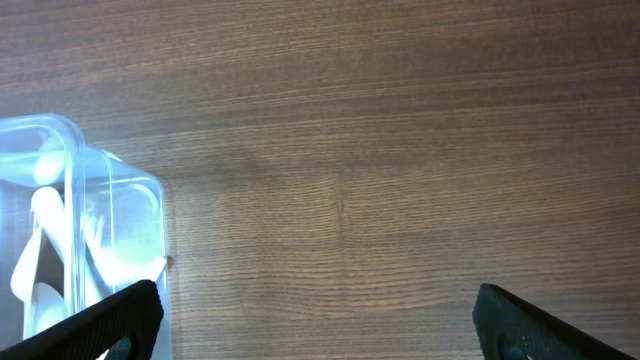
I'd like to know the distance between the spot at (434, 28) and the spot at (634, 148). Use centimeters.

17.0 centimetres

Please compare the spot at (272, 320) and the spot at (22, 140) and say which is nearer to the camera.

the spot at (22, 140)

what depth is the spot at (634, 148) at
Use centimeters.

23.2 centimetres

please estimate depth for the spot at (352, 203)
Use centimeters.

24.0 centimetres

For this image, is the spot at (406, 192) less than 40 centimetres away from the camera?

yes

